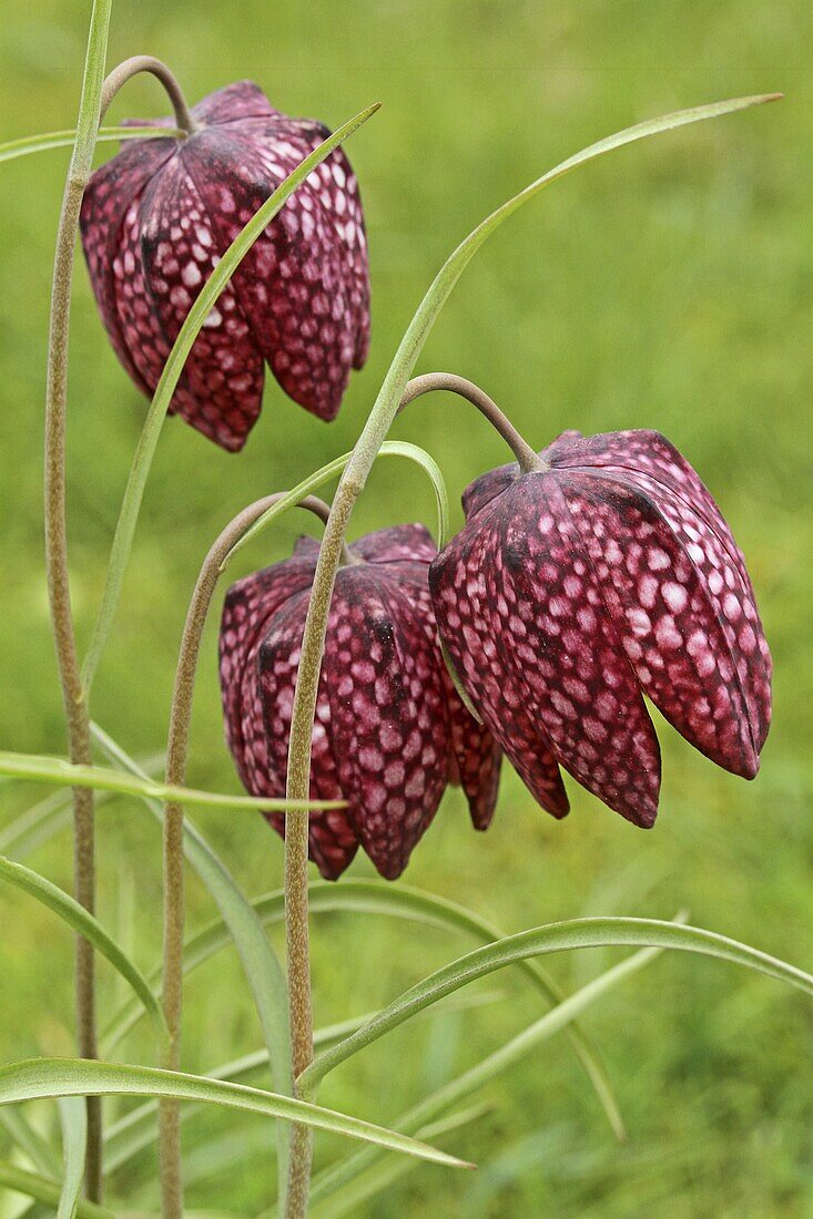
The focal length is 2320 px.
Range to the dark purple petal near 490,657 (mm)? Leave out the unit.
Answer:
235
Give me the range from the camera to the flower bell shape near 602,618. Report lengths in mm. Leave out the unit.
Answer:
229
Say how far the dark purple petal near 490,657 is from the flower petal near 572,653. Report lengths in mm. Leave out the unit.
Answer:
10
Next, the distance between the narrow green leaf near 174,377 and the flower bell shape near 602,618. Report lengths in mm. Leave out the unit.
Answer:
52
For this image, determine the depth of the surface at 378,598. Report lengths in mm. Leave out the unit.
Answer:
247
